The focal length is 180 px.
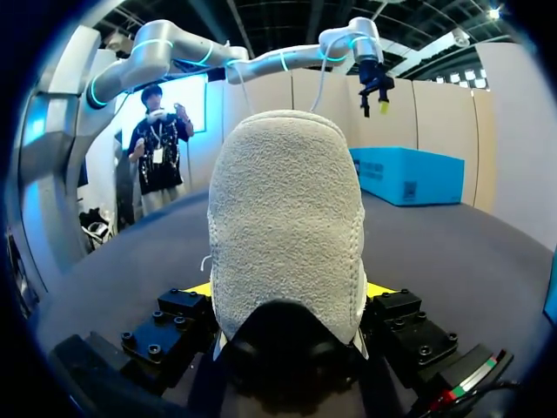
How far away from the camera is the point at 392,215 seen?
33.1 centimetres

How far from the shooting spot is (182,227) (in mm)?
303

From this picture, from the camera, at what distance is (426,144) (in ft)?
5.06

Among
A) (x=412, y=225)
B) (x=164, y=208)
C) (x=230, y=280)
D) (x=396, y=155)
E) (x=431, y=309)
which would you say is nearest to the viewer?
(x=230, y=280)

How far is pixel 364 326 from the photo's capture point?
0.08 m

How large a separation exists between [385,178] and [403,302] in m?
0.43

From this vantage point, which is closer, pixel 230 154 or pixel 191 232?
pixel 230 154

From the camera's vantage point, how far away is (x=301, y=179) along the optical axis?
70 mm

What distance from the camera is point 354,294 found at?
0.228 ft

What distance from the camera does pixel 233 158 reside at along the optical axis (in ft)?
0.24

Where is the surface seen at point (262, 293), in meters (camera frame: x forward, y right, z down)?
(0.064, -0.011, 0.030)

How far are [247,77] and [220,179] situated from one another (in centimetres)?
69.5

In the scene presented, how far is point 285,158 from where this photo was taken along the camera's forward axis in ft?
0.23

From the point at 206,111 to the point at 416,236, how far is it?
1999mm

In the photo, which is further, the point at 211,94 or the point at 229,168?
the point at 211,94

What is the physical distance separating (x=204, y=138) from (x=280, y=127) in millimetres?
1927

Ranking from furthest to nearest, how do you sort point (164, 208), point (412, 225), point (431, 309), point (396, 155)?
point (164, 208) → point (396, 155) → point (412, 225) → point (431, 309)

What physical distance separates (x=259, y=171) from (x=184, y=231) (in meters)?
0.28

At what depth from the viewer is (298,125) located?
7.2 centimetres

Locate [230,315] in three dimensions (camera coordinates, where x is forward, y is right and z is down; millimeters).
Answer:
(66, -25, 43)

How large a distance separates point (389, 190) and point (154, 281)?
0.50 m

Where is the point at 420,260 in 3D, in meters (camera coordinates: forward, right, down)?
(0.175, 0.157, 0.056)
